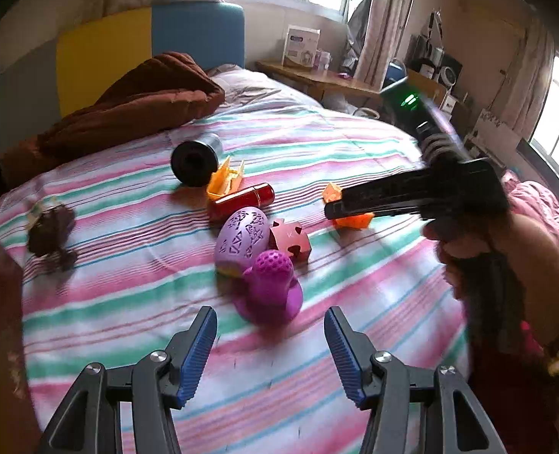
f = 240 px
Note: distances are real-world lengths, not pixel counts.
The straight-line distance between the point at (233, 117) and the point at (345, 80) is 88 centimetres.
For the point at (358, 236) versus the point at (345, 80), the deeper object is the point at (345, 80).
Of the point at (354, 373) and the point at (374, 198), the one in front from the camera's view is the point at (354, 373).
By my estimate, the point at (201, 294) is 17 centimetres from the camera.
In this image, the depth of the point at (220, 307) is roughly 17 centimetres.
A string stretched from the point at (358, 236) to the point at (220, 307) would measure 16 centimetres.
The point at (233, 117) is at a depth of 42 centimetres.
